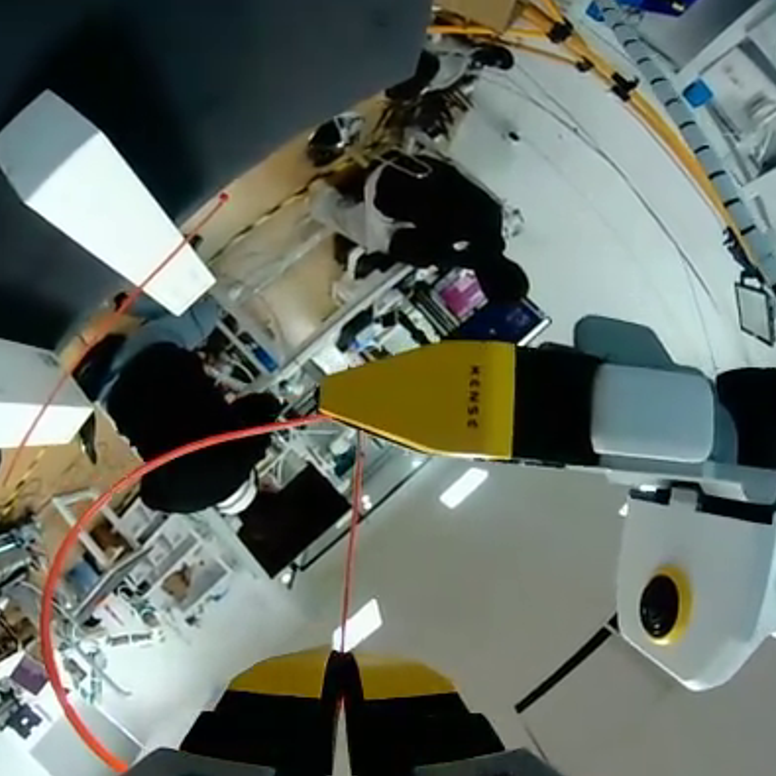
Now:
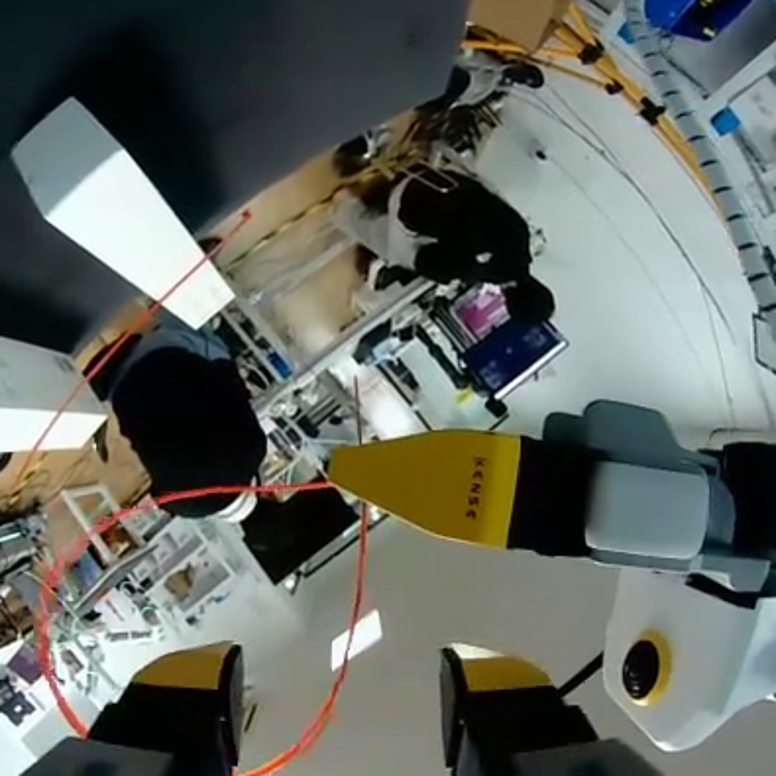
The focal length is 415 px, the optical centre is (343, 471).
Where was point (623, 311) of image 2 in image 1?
[605, 287]
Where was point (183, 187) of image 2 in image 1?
[161, 172]
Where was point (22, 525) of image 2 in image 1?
[16, 536]
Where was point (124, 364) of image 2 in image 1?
[108, 364]
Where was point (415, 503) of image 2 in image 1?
[414, 421]
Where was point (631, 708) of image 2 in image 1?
[652, 649]
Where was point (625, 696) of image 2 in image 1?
[645, 638]
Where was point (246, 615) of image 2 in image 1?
[247, 611]
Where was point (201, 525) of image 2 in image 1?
[194, 524]
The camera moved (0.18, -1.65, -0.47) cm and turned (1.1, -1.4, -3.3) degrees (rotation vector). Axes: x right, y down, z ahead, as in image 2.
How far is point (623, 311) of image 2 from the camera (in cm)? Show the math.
In image 1: (605, 287)
Lens distortion: too large to triangulate
Depth by eye ≈ 232.1 cm
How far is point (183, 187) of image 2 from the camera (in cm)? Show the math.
In image 1: (161, 172)
Lens distortion: too large to triangulate
Depth by eye ≈ 33.9 cm
